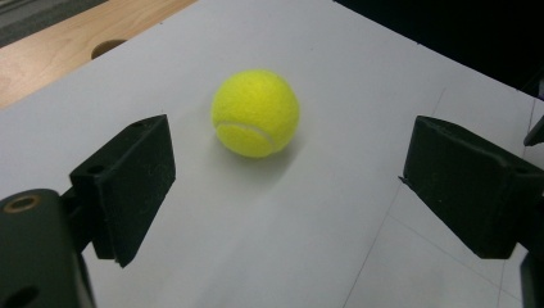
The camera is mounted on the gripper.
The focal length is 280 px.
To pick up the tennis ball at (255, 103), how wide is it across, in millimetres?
About 62 millimetres.

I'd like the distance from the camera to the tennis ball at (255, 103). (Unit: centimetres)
About 18.4 centimetres.

